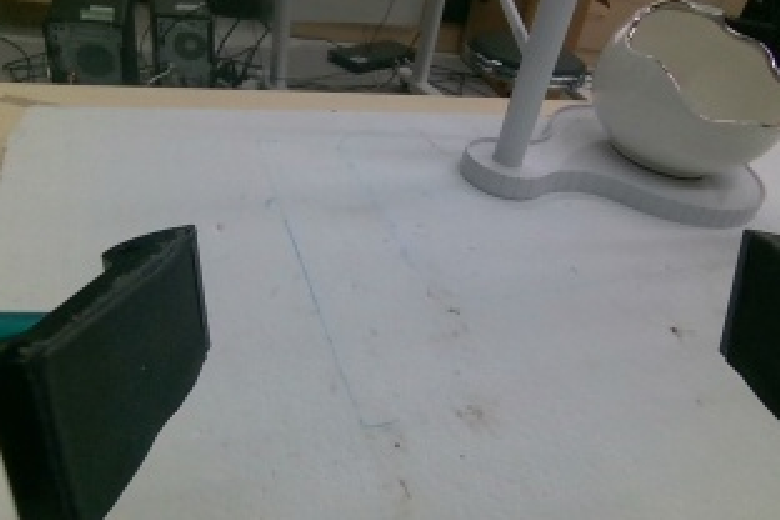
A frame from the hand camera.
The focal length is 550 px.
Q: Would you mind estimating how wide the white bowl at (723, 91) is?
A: About 4.9 inches.
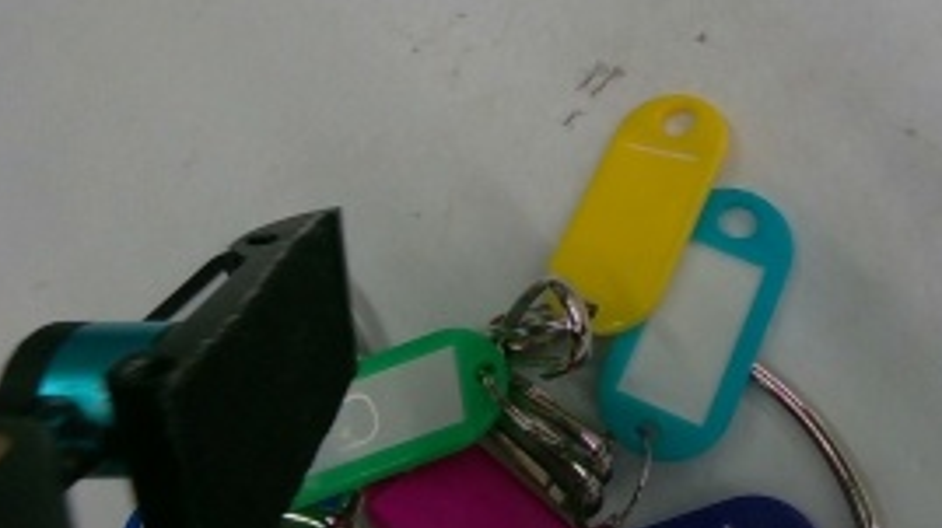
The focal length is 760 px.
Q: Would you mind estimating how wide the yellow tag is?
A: About 0.8 inches.
